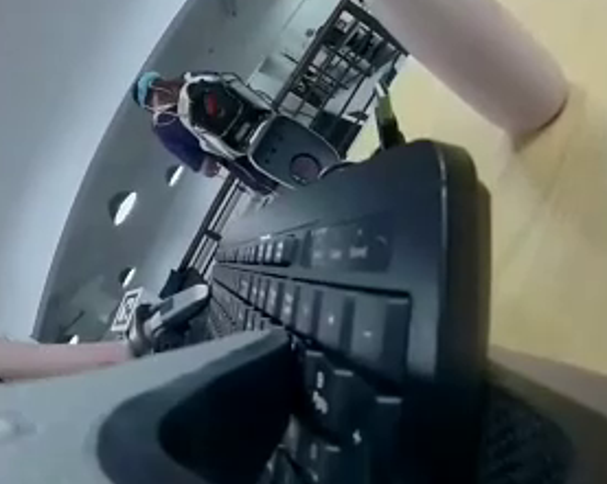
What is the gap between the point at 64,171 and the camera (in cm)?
278.9

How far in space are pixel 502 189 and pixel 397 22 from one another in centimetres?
11.5

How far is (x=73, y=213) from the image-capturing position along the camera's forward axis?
2.957 metres

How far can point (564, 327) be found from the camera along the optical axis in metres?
0.107

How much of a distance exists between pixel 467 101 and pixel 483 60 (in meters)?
0.033

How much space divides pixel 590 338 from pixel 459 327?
0.280 ft

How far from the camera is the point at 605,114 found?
11.5 centimetres

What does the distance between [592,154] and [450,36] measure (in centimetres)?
9.3

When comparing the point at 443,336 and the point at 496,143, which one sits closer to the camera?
the point at 443,336

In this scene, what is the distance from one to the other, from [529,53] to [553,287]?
4.71 inches

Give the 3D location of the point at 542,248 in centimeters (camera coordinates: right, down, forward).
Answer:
(11.0, 0.7, 13.1)

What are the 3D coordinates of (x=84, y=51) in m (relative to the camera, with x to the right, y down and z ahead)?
(-2.100, -1.630, 2.544)

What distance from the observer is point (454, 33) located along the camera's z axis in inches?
5.08

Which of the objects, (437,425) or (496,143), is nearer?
(437,425)

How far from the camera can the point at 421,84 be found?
1.285 ft

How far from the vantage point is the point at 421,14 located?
0.128m

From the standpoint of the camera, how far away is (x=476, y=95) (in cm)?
15.2

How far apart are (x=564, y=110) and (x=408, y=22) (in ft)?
0.347

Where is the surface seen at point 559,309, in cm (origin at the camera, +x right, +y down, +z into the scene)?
(10.2, 3.2, 11.2)

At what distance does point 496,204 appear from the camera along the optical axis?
174 mm
